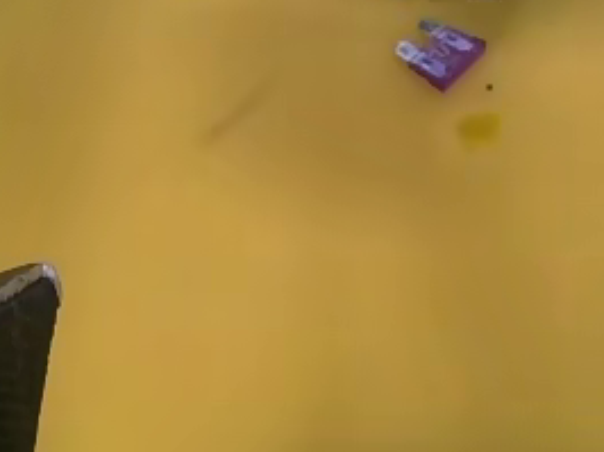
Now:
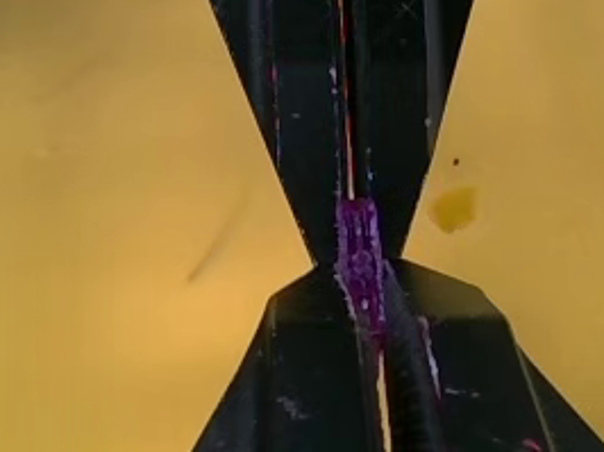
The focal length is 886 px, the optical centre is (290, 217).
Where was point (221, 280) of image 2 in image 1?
[234, 146]
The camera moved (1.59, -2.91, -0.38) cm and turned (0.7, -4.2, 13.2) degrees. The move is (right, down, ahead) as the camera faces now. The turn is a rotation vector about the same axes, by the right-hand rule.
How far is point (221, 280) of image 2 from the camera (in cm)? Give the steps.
In image 1: (234, 146)
Lens distortion: small
Corrected for the turn = (234, 146) rotated by (-0.7, 4.2, -13.2) degrees = (285, 164)
Parallax in y = 164 - 280 = -116 px
Pixels from centre = 164 - 217 = -53 px
Depth = (focal length * move down - pixels from centre * move ahead) / parallax = (886 * (-2.91) - (-53) * (-0.38)) / (-116) = (-2578.26 - 20.14) / (-116) = -2598.4 / (-116) = 22.4 cm
